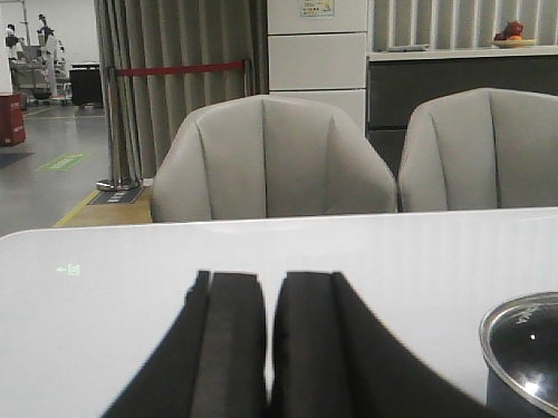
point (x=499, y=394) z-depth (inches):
13.3
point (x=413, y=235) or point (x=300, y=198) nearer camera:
point (x=413, y=235)
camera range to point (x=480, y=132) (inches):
47.7
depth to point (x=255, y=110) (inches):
46.9
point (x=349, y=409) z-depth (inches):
3.3
